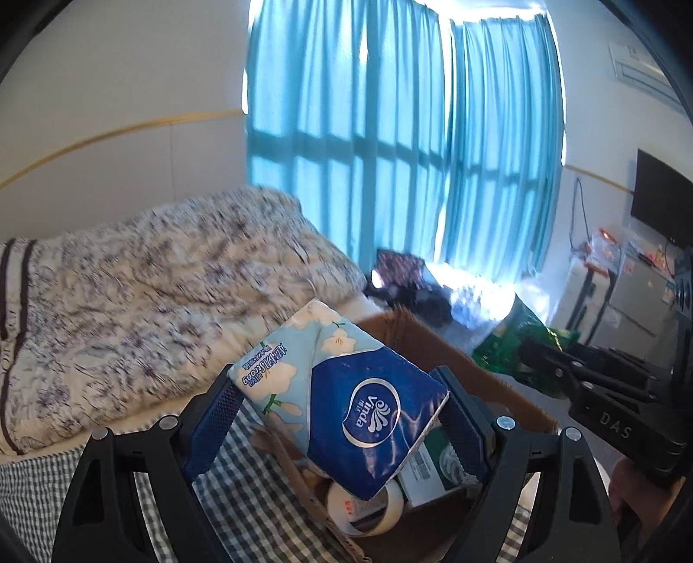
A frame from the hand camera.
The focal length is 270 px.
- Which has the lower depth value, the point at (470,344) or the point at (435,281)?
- the point at (470,344)
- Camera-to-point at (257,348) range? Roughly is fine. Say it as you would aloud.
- ten centimetres
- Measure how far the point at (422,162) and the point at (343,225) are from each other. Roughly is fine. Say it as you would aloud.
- eighty-three centimetres
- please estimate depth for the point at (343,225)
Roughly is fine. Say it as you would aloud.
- one hundred fifty-nine centimetres
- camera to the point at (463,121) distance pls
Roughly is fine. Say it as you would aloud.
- one hundred sixty-one centimetres
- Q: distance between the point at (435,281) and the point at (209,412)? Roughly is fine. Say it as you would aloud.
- two hundred seven centimetres
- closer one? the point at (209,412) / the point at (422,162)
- the point at (209,412)
